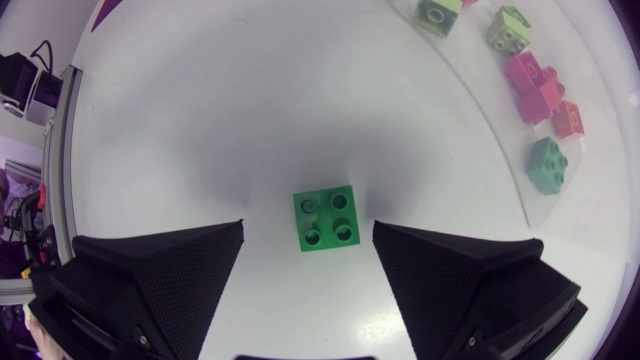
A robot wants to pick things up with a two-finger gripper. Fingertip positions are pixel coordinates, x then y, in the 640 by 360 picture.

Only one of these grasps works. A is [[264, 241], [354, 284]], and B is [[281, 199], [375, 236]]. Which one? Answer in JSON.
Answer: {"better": "B", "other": "slips"}

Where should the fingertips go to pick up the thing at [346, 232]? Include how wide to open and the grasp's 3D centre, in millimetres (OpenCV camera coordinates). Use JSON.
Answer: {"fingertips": [[281, 223], [374, 210]], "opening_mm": 55, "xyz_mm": [9, 28, 128]}

